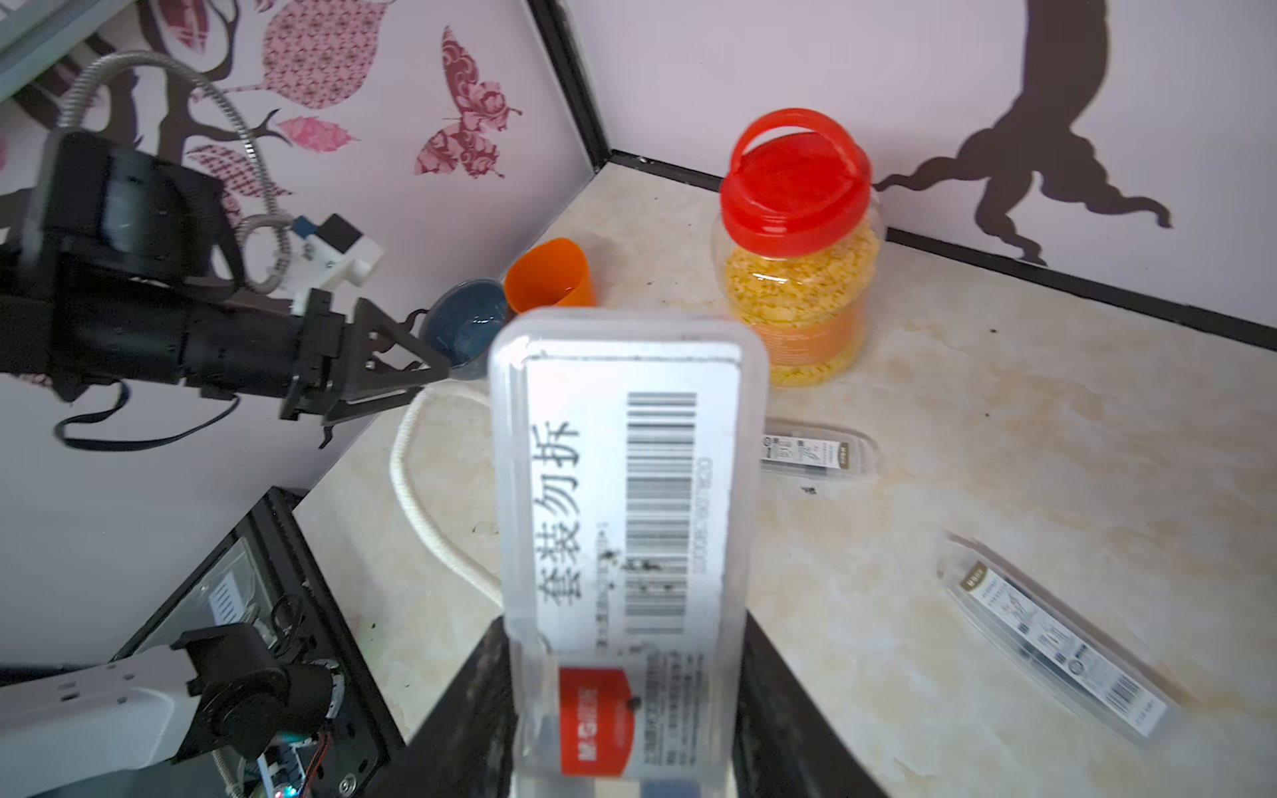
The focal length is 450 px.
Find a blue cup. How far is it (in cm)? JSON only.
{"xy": [467, 317], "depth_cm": 65.6}
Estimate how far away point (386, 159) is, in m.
0.607
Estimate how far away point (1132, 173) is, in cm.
37.0
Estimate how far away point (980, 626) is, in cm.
33.1
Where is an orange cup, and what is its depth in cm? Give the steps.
Location: (547, 278)
Opposite edges: (505, 278), (589, 271)
Apparent size = √((589 − 505)² + (278 − 271)²) = 84 px
Physical size ≈ 11.7 cm
Depth = focal length × physical size / apparent size = 450 × 11.7 / 84 = 62.7 cm
